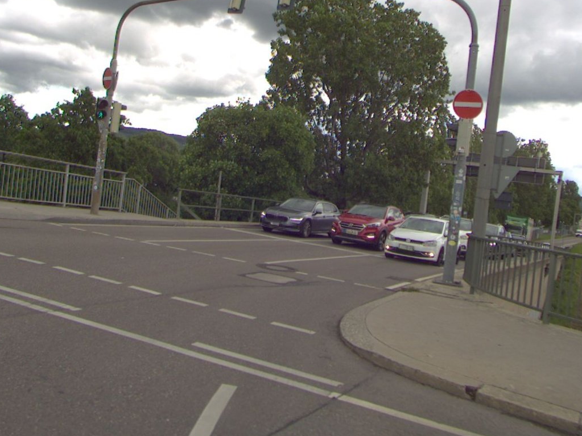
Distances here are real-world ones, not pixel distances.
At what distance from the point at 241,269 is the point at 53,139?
18.3 meters

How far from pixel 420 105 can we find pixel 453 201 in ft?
75.1

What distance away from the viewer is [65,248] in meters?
10.1

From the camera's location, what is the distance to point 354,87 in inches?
1623

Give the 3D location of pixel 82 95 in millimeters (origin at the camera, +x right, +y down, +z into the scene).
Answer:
(-8329, -4739, 22113)

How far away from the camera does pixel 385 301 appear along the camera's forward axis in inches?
346

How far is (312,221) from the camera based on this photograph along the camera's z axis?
2159 cm

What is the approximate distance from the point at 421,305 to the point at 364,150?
3973cm

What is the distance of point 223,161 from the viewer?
3565cm

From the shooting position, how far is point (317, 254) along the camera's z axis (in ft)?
50.4

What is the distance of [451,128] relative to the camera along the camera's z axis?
248 feet

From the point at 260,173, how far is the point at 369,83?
22486mm

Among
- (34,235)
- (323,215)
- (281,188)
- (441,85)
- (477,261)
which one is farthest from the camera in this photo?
(441,85)

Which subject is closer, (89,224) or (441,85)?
(89,224)

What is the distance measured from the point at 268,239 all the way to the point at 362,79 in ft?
106

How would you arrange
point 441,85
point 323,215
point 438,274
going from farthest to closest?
point 441,85 > point 323,215 > point 438,274

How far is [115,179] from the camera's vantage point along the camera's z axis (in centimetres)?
2231

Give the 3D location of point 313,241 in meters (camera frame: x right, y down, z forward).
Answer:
(0.81, 0.80, 20.40)

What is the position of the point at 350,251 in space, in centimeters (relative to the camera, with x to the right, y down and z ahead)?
(192, 102, 1807)

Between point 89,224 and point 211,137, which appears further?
point 211,137

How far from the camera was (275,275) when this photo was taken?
1028 cm

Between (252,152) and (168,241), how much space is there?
18.1m

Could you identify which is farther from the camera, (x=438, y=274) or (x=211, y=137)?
(x=211, y=137)
